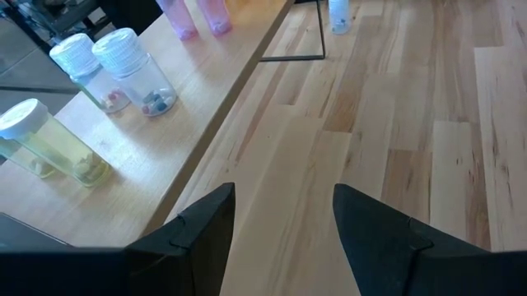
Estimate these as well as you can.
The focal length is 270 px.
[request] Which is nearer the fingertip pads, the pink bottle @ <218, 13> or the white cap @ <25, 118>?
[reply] The white cap
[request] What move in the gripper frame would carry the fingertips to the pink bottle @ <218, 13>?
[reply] Left by 5.8 cm, up by 9.4 cm and forward by 20.2 cm
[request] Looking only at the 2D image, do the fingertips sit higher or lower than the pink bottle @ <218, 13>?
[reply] Lower
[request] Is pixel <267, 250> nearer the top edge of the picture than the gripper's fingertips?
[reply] No
